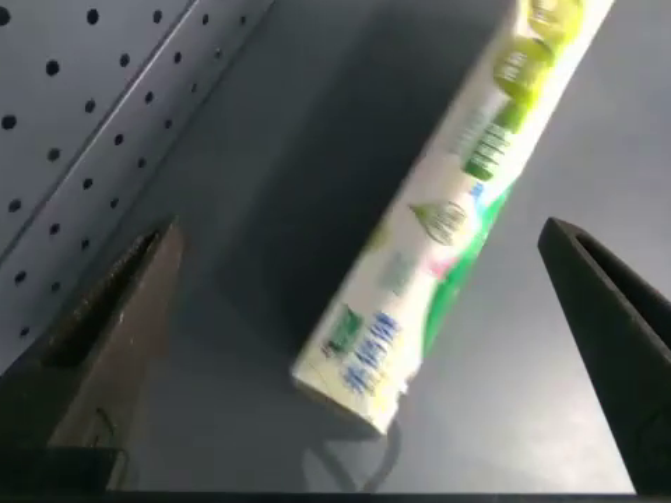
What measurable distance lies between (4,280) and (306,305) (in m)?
0.128

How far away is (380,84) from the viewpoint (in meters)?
0.253

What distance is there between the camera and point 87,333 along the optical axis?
0.086 meters

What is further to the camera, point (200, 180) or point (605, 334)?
point (200, 180)

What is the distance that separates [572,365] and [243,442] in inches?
6.01

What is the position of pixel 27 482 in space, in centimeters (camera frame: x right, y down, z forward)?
(-4.1, 3.1, 5.9)

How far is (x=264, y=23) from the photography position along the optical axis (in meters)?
0.264

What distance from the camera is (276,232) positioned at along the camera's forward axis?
22.9 cm

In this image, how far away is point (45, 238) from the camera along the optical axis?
193 mm

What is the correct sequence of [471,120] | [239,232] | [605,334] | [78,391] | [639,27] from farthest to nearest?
1. [639,27]
2. [239,232]
3. [471,120]
4. [605,334]
5. [78,391]

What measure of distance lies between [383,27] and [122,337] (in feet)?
0.779

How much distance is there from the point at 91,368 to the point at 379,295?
0.351 feet

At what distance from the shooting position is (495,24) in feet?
0.865

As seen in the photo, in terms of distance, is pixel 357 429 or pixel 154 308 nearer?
pixel 154 308

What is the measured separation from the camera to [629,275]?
0.337 ft

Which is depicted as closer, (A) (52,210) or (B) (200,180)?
(A) (52,210)

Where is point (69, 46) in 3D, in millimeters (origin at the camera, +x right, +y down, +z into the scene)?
(-96, -74, 162)

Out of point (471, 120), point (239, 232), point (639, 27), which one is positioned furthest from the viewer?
point (639, 27)

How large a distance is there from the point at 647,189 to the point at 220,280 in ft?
0.716

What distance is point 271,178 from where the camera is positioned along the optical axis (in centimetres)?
23.7

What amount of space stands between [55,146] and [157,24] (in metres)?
0.068

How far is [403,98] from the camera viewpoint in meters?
0.250

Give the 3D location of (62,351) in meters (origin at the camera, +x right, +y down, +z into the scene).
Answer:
(-0.049, 0.018, 0.081)
